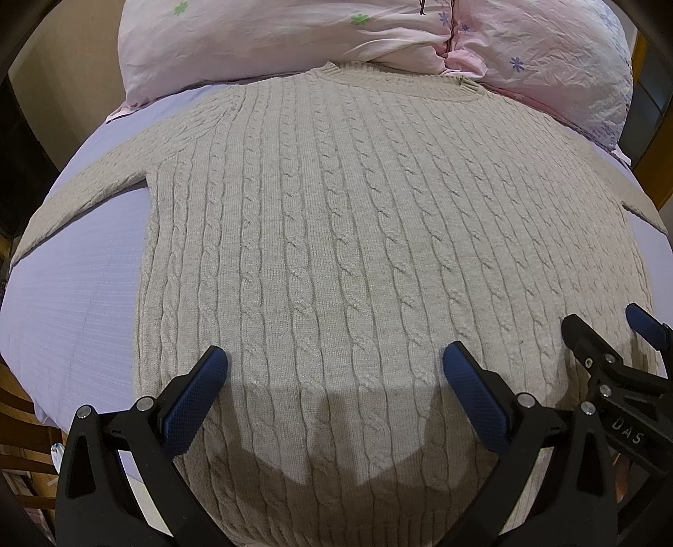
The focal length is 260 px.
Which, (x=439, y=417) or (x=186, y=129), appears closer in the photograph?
(x=439, y=417)

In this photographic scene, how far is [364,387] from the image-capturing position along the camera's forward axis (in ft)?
0.366

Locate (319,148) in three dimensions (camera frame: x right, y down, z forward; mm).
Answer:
(-11, -94, 177)

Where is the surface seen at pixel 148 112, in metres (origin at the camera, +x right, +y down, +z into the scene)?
(-0.278, -0.243, 0.253)

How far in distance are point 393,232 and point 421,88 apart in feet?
0.743

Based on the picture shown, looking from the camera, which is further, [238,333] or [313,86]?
[313,86]

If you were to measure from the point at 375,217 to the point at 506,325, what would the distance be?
99mm

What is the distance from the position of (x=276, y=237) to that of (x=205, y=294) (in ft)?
0.172

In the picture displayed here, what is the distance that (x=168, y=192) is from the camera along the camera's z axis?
16.2cm

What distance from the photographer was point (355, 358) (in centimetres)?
11.7

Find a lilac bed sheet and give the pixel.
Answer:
[71,303]

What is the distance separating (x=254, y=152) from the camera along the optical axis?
17.7 centimetres

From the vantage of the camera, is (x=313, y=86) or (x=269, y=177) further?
(x=313, y=86)

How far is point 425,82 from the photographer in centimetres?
24.6

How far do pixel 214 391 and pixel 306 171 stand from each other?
14.4 centimetres

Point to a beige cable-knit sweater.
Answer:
[358, 235]

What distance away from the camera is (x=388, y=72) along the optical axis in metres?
0.258

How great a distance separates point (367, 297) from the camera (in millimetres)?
129

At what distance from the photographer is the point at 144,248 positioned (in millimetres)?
143
